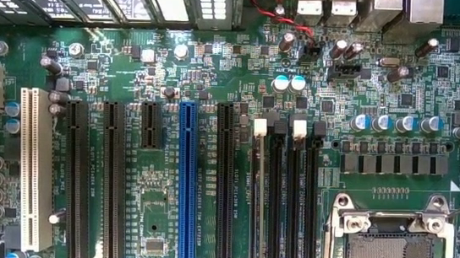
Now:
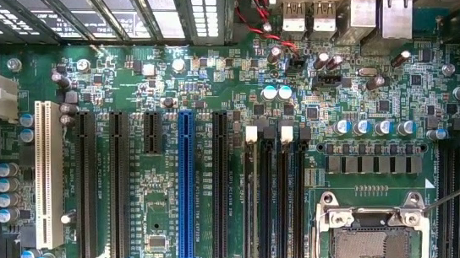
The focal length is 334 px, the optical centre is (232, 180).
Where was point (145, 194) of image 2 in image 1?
[142, 192]
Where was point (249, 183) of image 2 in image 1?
[257, 182]
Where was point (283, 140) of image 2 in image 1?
[296, 135]
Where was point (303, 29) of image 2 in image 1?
[319, 12]
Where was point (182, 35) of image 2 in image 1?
[185, 18]
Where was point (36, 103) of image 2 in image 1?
[23, 90]
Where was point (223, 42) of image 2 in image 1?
[231, 26]
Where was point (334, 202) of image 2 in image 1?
[349, 205]
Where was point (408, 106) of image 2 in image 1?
[433, 101]
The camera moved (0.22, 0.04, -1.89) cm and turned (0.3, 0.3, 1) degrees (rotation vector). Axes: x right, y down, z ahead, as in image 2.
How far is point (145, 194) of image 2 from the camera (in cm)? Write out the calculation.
Same point in image 1: (142, 192)
Lens distortion: small
With the camera's turn undone = (142, 192) rotated by (-0.3, -0.3, -1) degrees = (140, 195)
Disparity in x = 140 − 145 = -5 px, too small to triangulate
Depth by eye ≈ 20.7 cm
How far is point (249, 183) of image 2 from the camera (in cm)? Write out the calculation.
Same point in image 1: (257, 182)
Lens distortion: small
With the camera's turn undone = (257, 182) rotated by (-0.3, -0.3, -1) degrees = (255, 183)
Disparity in x = 255 − 249 = 6 px, too small to triangulate
Depth by eye ≈ 20.7 cm
